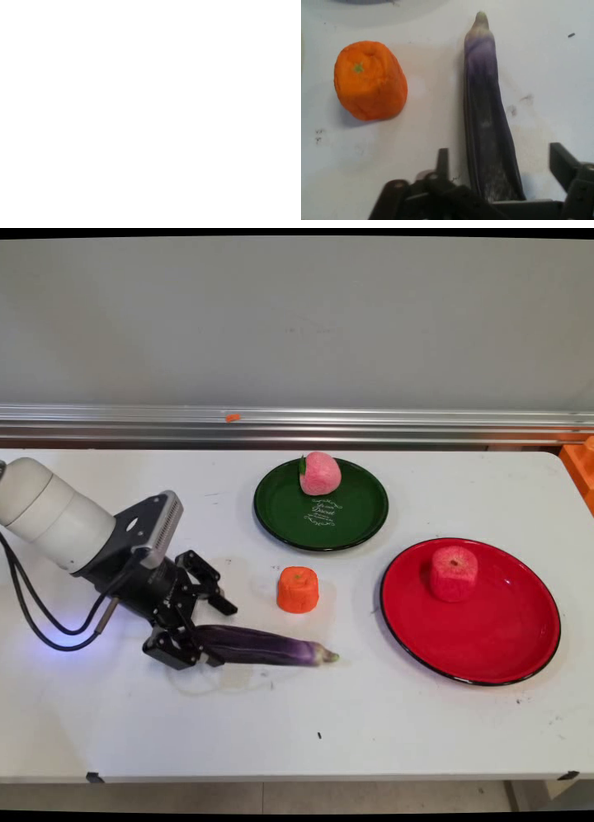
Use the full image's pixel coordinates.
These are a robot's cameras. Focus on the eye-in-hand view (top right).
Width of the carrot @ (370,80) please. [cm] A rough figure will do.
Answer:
About 7 cm.
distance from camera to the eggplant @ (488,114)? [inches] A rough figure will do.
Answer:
That's 9 in.
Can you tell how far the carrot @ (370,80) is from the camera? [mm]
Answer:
That's 220 mm.
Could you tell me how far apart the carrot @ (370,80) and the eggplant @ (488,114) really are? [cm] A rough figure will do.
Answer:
I get 10 cm.
